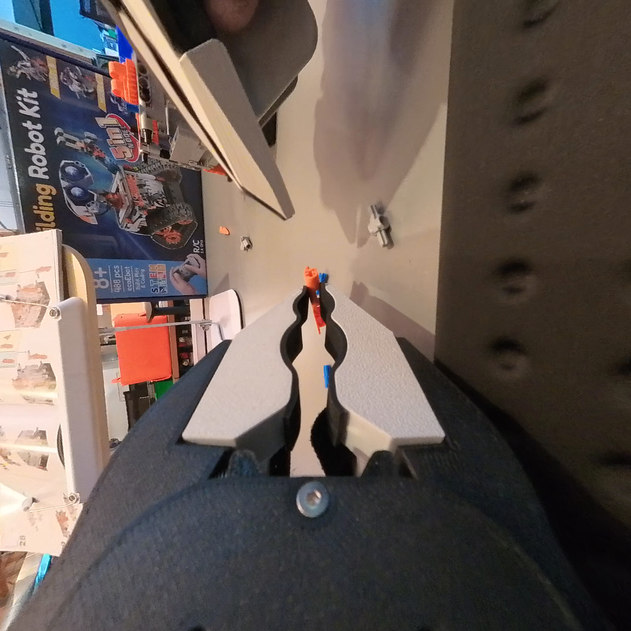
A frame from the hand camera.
Q1. What depth does the camera see the spot at x=402, y=212 at?
A1. 12.7 cm

Q2. What depth does the camera see the spot at x=114, y=41 at?
A2. 412.1 cm

Q3. What depth does the camera see the spot at x=99, y=251 at?
A3. 38.7 cm

Q4. What depth does the camera see the spot at x=417, y=328 at?
A4. 12.5 cm

Q5. What depth does the camera see the spot at x=151, y=81 at?
A5. 18.8 cm

Q6. What depth does the camera see the spot at x=298, y=67 at?
A6. 10.6 cm

